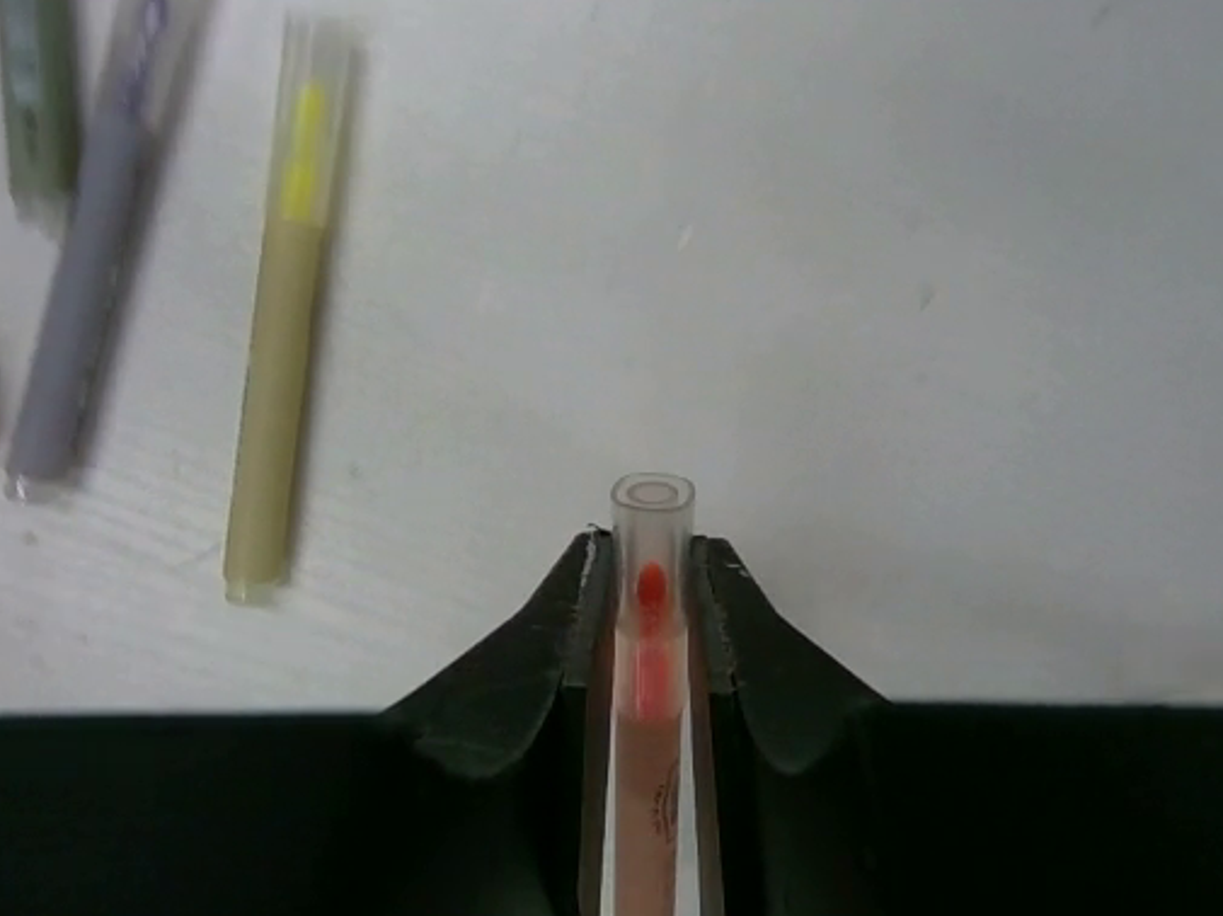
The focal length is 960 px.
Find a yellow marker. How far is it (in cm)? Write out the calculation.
Pixel: (284, 308)
Edges: (257, 601), (325, 19)
Size in pixels = √((325 − 257)² + (601 − 19)²) = 586 px
True size ≈ 11.8 cm
Distance from the camera = focal length × true size ÷ size in pixels = 960 × 11.8 ÷ 586 = 19.3 cm
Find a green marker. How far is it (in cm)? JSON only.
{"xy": [30, 18], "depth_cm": 17.4}
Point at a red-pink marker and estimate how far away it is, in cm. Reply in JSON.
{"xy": [650, 660], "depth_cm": 15.4}
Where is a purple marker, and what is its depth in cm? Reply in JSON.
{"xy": [98, 236], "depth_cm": 18.2}
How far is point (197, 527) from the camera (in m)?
0.197
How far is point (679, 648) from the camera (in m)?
0.155
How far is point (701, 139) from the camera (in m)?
0.189
